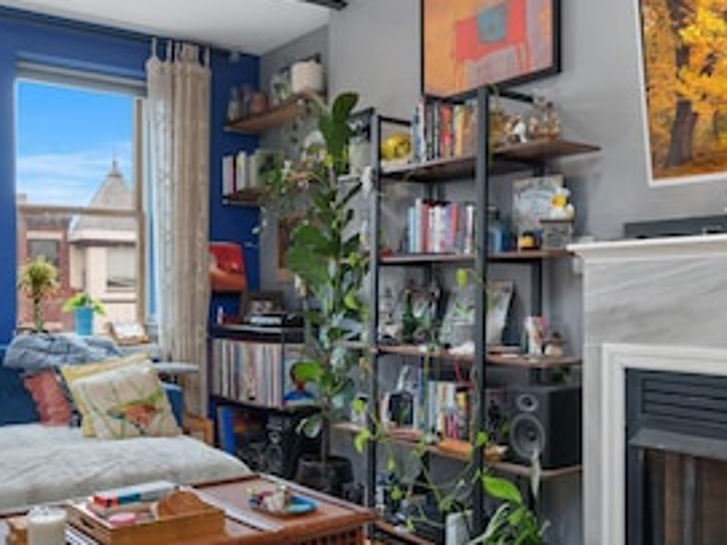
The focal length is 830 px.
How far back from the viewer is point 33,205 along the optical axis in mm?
4567

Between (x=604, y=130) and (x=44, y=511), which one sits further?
(x=604, y=130)

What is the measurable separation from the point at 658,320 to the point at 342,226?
182 cm

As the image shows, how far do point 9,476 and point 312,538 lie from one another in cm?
134

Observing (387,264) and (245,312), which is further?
(245,312)

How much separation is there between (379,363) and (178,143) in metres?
1.84

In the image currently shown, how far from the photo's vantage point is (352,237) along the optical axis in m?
3.90

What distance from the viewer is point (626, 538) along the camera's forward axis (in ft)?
7.97

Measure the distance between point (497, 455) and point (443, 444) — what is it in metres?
0.30

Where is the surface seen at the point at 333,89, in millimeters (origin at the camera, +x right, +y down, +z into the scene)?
(-162, -975, 4585)

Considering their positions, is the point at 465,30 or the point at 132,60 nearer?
the point at 465,30

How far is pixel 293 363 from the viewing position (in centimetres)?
423

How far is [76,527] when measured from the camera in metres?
2.15

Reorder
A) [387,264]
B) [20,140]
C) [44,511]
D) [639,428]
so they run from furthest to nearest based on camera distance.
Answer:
1. [20,140]
2. [387,264]
3. [639,428]
4. [44,511]

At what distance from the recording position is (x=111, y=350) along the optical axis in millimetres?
4167

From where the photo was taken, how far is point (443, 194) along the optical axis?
12.5ft

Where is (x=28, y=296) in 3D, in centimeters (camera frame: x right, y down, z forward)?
(-182, 14, 448)

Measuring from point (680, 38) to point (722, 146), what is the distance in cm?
36

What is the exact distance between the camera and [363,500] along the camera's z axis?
155 inches

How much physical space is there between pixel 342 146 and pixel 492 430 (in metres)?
1.49

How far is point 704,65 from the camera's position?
2596 mm

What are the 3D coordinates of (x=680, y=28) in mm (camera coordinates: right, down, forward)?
(970, -741, 2635)

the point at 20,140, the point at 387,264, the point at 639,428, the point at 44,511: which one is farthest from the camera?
the point at 20,140
